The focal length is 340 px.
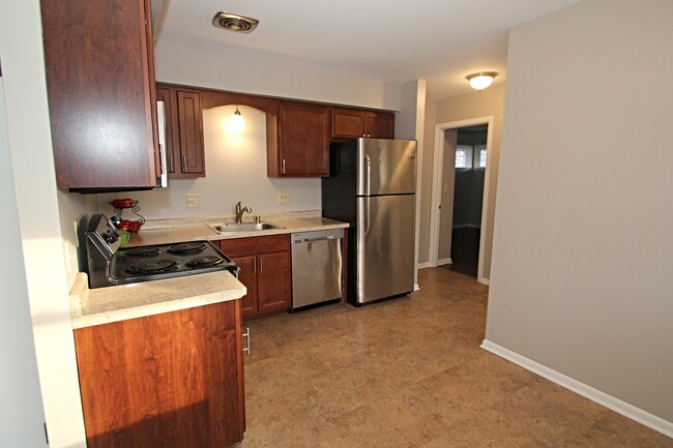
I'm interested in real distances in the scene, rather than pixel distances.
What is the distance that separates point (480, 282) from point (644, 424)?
2.49m

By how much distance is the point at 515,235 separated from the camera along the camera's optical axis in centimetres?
247

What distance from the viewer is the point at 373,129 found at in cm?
390

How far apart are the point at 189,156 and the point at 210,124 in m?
0.49

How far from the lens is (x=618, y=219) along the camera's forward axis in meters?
1.95

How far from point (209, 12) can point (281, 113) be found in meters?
1.18

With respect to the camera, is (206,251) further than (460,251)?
No

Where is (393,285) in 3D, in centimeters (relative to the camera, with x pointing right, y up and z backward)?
(63, -66, -370)

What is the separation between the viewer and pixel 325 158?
3.62 m

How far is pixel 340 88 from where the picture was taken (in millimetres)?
3512

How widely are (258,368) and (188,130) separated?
2.03 metres

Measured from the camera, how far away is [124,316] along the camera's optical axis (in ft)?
4.23

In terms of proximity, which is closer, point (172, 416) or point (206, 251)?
point (172, 416)

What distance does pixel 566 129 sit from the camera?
213 centimetres

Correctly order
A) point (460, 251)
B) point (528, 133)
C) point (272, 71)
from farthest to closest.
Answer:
point (460, 251), point (272, 71), point (528, 133)

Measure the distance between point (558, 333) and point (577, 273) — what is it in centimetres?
44

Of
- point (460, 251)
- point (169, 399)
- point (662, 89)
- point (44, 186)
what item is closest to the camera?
point (44, 186)

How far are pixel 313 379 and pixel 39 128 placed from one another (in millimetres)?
1991

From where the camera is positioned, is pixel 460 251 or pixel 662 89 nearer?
pixel 662 89

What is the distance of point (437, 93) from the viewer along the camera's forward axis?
4324mm

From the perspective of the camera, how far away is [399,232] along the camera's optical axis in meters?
3.64

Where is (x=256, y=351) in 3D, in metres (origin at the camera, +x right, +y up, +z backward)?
(-0.63, -1.00, -2.67)

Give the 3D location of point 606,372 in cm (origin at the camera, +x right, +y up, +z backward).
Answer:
(163, -90, -206)
